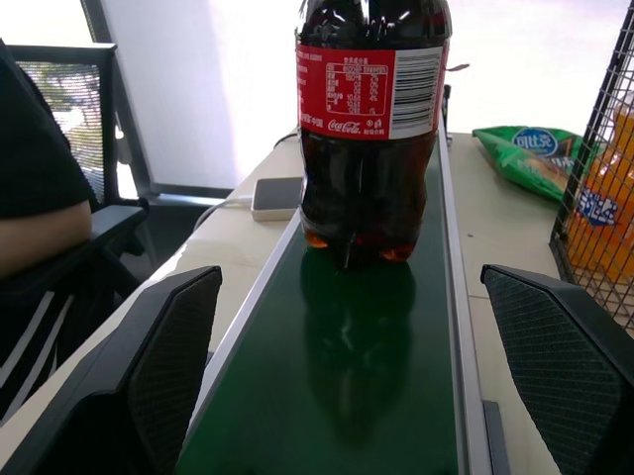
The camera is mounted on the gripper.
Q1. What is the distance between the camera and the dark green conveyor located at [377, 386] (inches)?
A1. 5.4 in.

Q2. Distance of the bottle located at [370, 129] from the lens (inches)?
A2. 6.1 in.

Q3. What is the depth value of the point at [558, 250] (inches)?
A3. 12.8 in.

